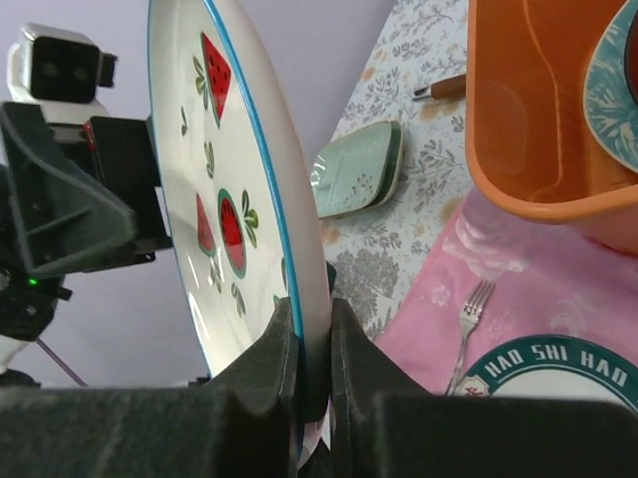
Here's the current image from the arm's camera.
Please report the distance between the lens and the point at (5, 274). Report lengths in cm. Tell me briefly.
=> The distance from the camera to the point at (5, 274) is 34.3 cm.
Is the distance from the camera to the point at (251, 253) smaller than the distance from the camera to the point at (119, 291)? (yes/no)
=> yes
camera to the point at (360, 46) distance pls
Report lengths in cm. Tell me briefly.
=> The camera sees the point at (360, 46) at a depth of 85.2 cm.
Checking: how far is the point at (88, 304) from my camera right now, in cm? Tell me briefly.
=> In camera coordinates, the point at (88, 304) has a depth of 80.0 cm.
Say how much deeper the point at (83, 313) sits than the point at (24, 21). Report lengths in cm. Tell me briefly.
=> The difference in camera distance, the point at (83, 313) minus the point at (24, 21), is 16.6 cm.
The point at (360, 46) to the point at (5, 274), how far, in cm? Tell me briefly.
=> From the point at (360, 46) to the point at (5, 274) it is 71.8 cm.
